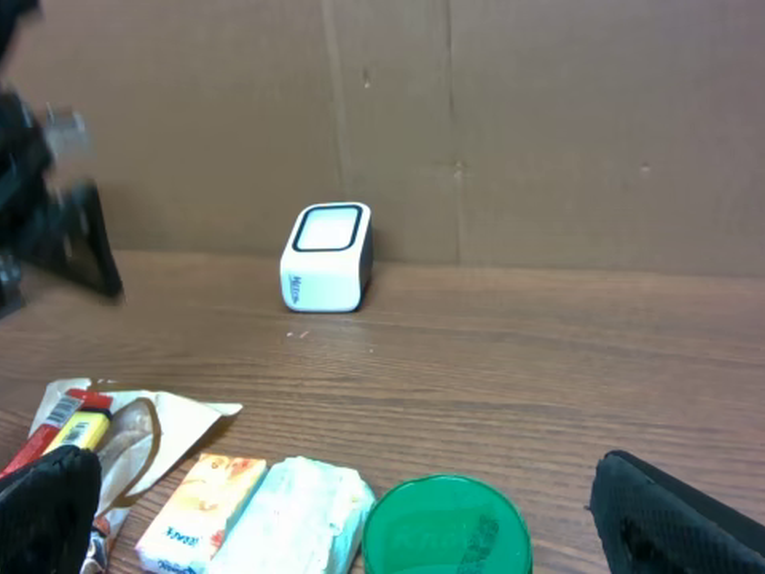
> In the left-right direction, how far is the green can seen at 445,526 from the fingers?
For the green can seen at 445,526: 39 millimetres right.
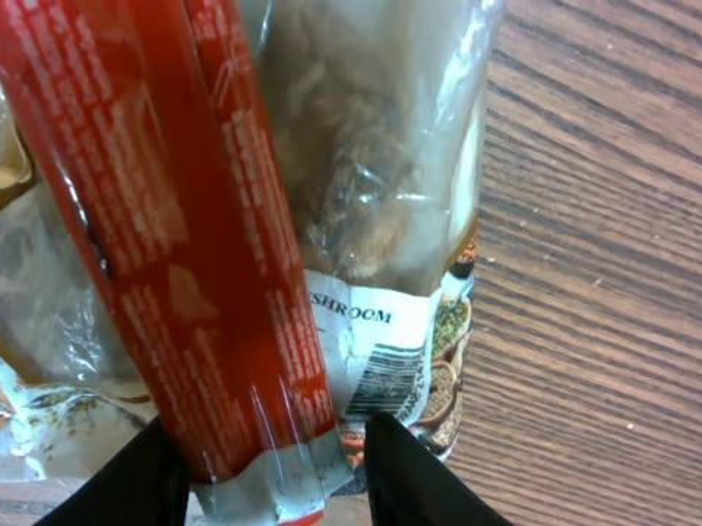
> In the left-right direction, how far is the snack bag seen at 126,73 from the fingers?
For the snack bag seen at 126,73: 17 millimetres left.
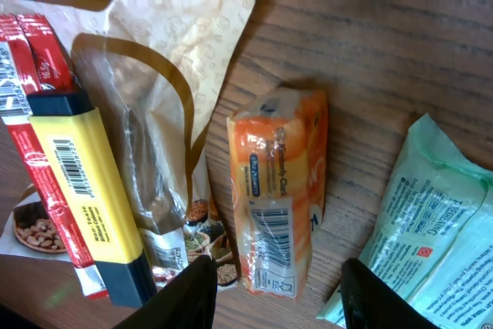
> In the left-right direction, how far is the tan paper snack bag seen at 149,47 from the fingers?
For the tan paper snack bag seen at 149,47: 50 millimetres left.
